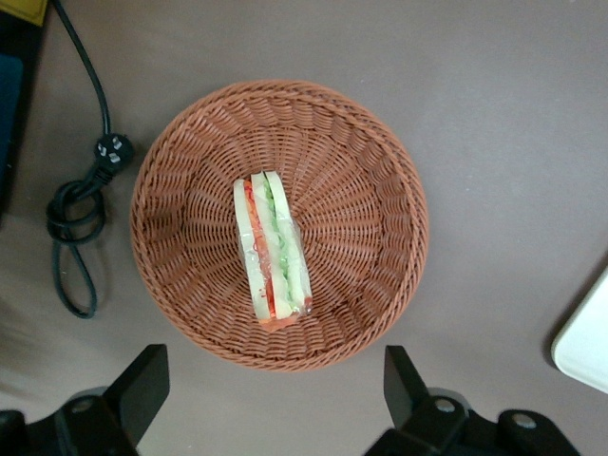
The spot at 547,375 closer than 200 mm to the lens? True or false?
False
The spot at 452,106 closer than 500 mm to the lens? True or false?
True
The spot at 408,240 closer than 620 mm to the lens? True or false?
True
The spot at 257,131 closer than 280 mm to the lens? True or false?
False
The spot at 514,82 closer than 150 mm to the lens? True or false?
False
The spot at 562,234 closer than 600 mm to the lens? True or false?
True
